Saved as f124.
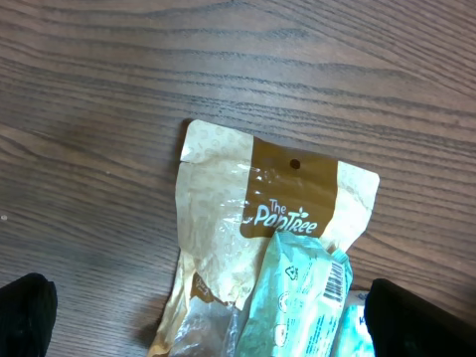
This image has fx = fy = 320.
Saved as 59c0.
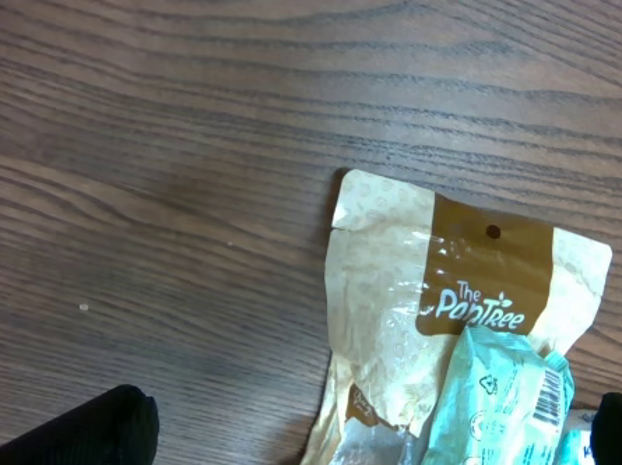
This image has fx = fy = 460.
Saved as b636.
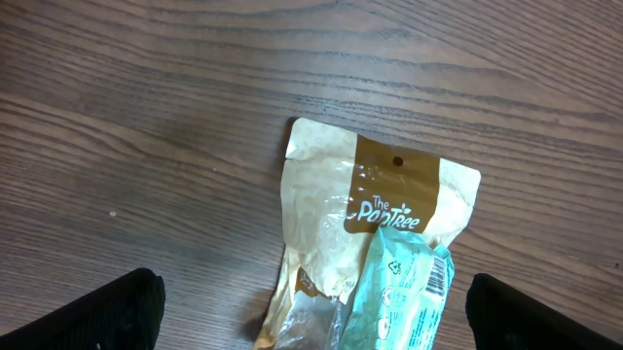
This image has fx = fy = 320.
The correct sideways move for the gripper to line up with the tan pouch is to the right.
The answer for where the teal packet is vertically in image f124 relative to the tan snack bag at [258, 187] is down.
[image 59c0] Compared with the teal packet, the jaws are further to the left in the image.
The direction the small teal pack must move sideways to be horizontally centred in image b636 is left.
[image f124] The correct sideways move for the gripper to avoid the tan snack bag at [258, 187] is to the left.
